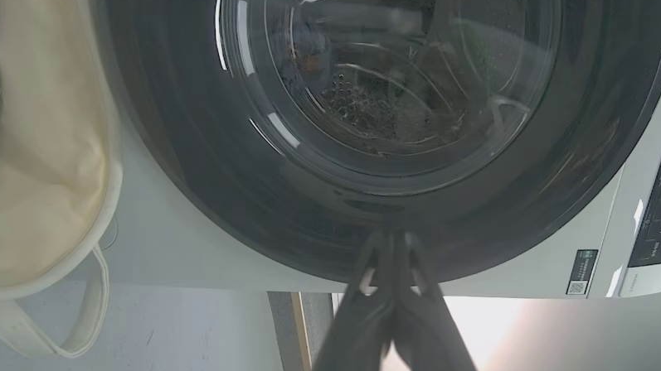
3D dist the point at (544,168) to the point at (510,288) = 5.7 in
the point at (357,212) depth from viewpoint = 16.8 in
sensor-to-point at (144,0) distance = 14.6 in
